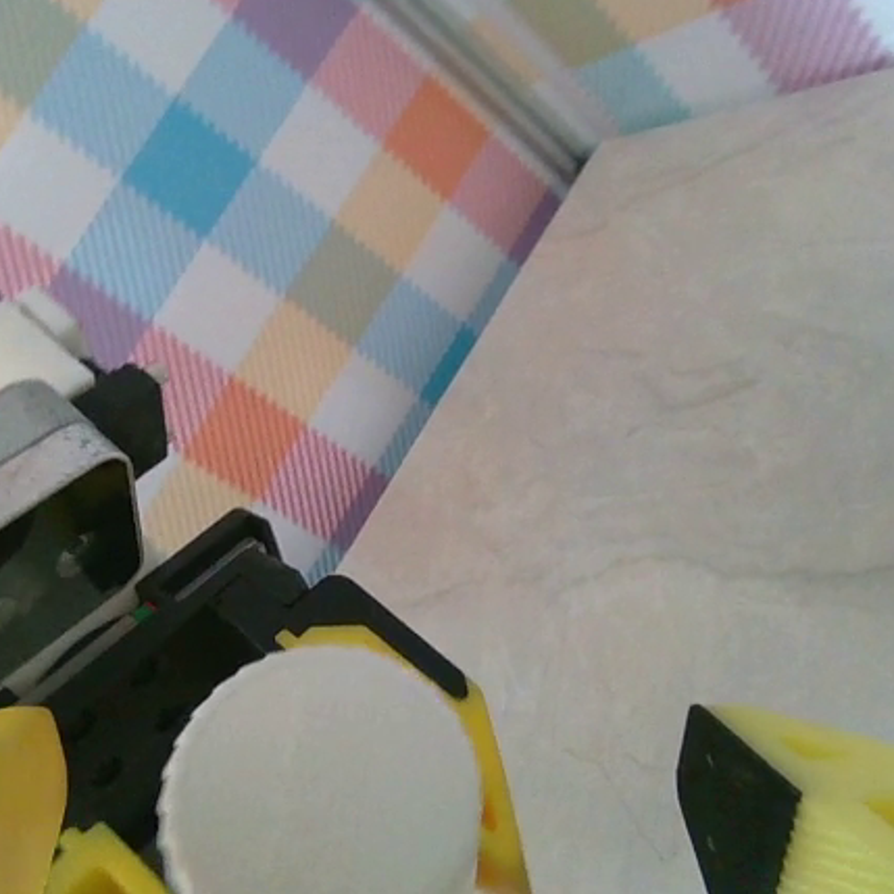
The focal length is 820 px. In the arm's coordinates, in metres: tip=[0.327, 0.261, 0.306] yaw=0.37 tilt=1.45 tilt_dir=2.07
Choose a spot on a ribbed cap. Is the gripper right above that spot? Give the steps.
Ribbed cap: pixel (307, 790)
Where the gripper would land: (469, 798)
Error right in the picture ≈ -0.015 m
Error up in the picture ≈ 0.003 m
Picture right, in the arm's axes = (cos(yaw), sin(yaw)) = (cos(0.37), sin(0.37)) = (0.932, 0.362)
Picture up, in the arm's axes = (-sin(yaw), cos(yaw)) = (-0.362, 0.932)
Move = error right * picture right + error up * picture up = -0.015 * (0.932, 0.362) + 0.003 * (-0.362, 0.932) = (-0.015, -0.003) m
New position = tip + move = (0.327, 0.261) + (-0.015, -0.003) = (0.312, 0.258) m
Distance to move = sqrt((-0.015)^2 + (-0.003)^2) = 0.015 m
Lined up (within 0.02 m)? 0.015 < 0.02, so yes
